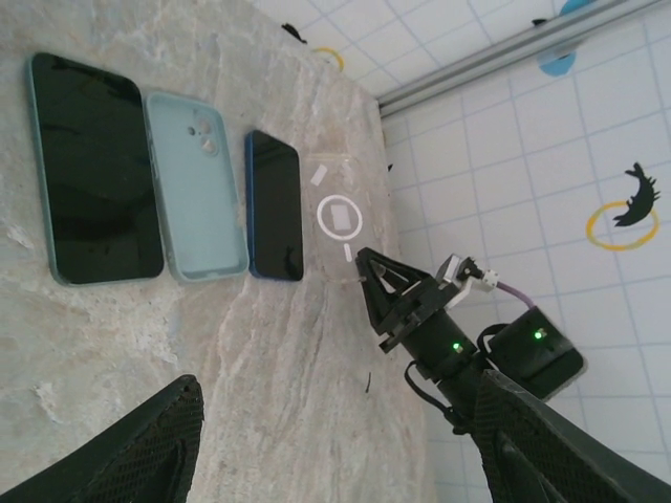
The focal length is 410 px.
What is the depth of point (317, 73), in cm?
53.9
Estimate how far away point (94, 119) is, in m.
0.269
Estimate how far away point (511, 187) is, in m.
0.627
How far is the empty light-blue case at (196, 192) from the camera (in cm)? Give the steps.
Actual size ≈ 15.3 cm
Opposite edges: (180, 96), (211, 279)
Size in pixels = √((211 - 180)² + (279 - 96)²) = 186 px
Distance = focal length · actual size / size in pixels = 410 · 15.3 / 186 = 33.7 cm
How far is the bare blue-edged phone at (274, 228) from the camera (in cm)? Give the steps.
Actual size ≈ 14.6 cm
Opposite edges: (271, 137), (276, 279)
Size in pixels = √((276 - 271)² + (279 - 137)²) = 142 px
Distance = focal length · actual size / size in pixels = 410 · 14.6 / 142 = 42.2 cm
